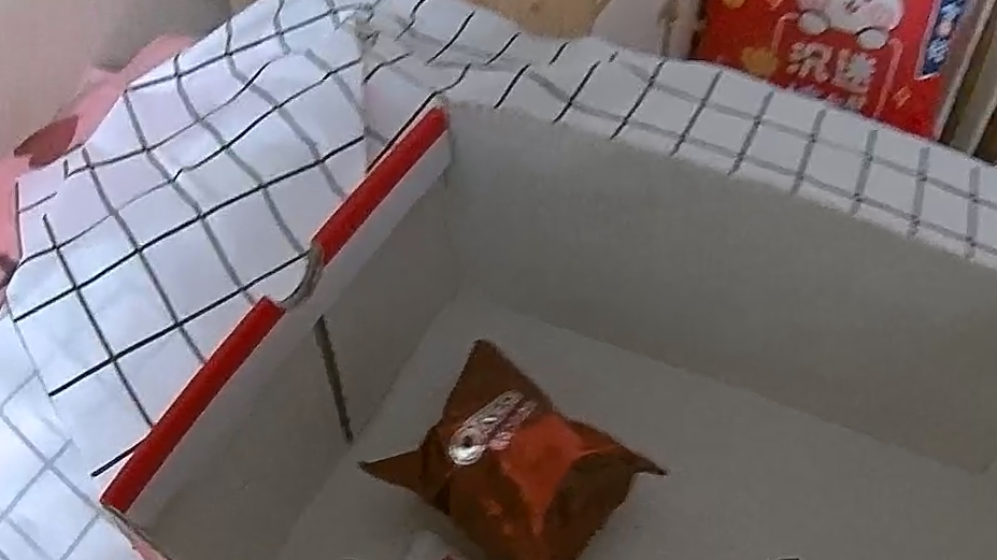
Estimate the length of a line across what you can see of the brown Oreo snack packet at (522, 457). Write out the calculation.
True span ≈ 5.5 cm
Opposite edges: (466, 535), (557, 411)
Apparent span = √((557 − 466)² + (535 − 411)²) = 154 px
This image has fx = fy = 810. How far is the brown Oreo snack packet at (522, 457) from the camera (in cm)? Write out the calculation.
Depth = focal length × true span / apparent span = 810 × 5.5 / 154 = 28.9 cm
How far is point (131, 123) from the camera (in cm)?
41.8
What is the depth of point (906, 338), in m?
0.308
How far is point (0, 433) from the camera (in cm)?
30.1
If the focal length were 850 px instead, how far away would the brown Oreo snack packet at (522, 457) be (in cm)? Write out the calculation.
Depth = focal length × true span / apparent span = 850 × 5.5 / 154 = 30.4 cm
